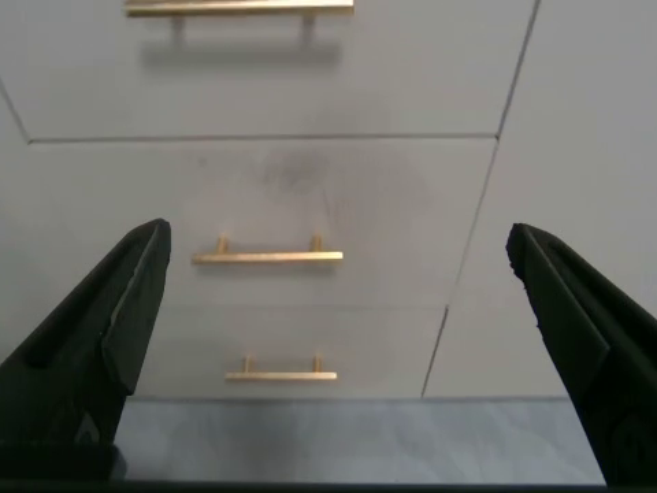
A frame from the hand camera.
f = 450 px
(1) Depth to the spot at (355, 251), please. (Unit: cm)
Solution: 47.2 cm
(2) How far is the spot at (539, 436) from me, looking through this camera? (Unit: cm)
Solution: 75.6 cm
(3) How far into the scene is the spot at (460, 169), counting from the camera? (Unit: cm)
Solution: 40.3 cm
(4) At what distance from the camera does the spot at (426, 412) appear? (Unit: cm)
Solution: 78.5 cm
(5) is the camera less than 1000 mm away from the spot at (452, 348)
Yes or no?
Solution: yes
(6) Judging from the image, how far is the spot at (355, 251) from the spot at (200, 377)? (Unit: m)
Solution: 0.340 m
